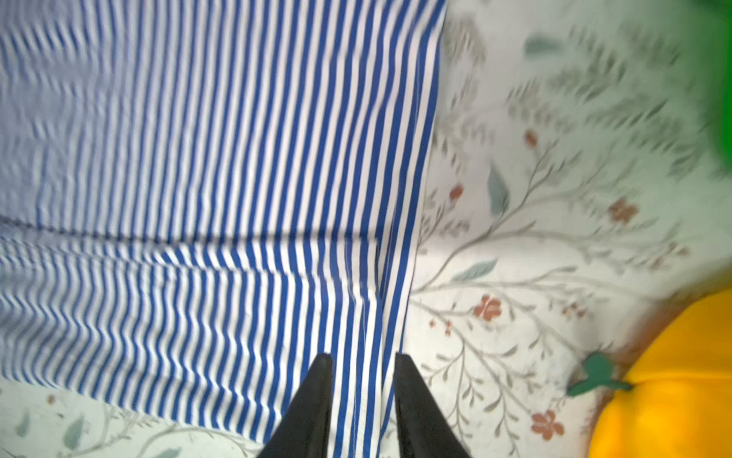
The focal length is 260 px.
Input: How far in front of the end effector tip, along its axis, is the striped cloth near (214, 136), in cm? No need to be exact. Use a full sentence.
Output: The remaining forward travel before the fingers are even with the striped cloth near (214, 136) is 11 cm.
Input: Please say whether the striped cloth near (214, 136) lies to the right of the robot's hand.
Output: No.
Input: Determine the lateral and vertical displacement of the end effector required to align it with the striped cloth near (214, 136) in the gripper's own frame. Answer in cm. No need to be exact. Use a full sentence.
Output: It's 10 cm left and 6 cm up in the gripper's frame.
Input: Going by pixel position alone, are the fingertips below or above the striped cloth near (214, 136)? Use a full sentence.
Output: The fingertips appear below the striped cloth near (214, 136) in the photo.
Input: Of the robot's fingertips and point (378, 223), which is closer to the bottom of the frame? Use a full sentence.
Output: The robot's fingertips are closer to the bottom edge than point (378, 223).
